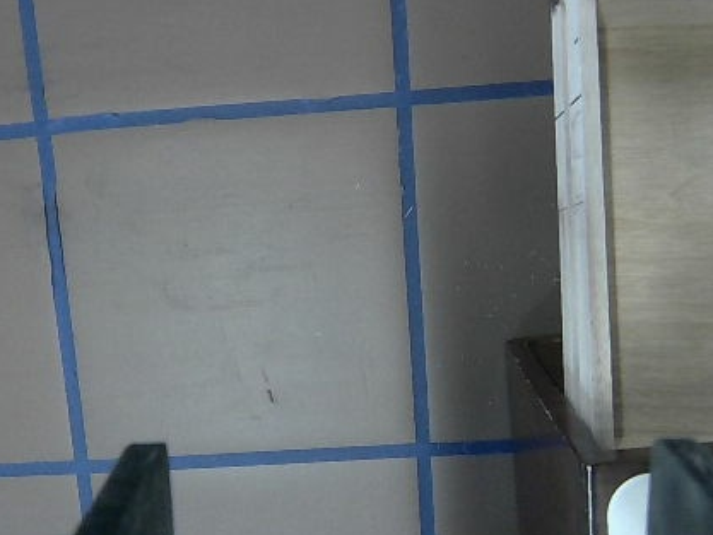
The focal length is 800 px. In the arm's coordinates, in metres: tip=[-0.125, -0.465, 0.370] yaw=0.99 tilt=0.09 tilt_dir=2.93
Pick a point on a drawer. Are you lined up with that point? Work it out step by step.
Drawer: pixel (578, 190)
Where the gripper would land: (400, 244)
Error right in the image ≈ 0.081 m
Error up in the image ≈ 0.040 m
Image right, in the arm's axes = (cos(yaw), sin(yaw)) = (cos(0.99), sin(0.99)) = (0.549, 0.836)
Image up, in the arm's axes = (-sin(yaw), cos(yaw)) = (-0.836, 0.549)
Move = error right * image right + error up * image up = 0.081 * (0.549, 0.836) + 0.040 * (-0.836, 0.549) = (0.011, 0.090) m
New position = tip + move = (-0.125, -0.465) + (0.011, 0.090) = (-0.114, -0.375) m
Length of the move = sqrt(0.011^2 + 0.090^2) = 0.091 m
Lined up (within 0.02 m)? 0.091 >= 0.02, so no
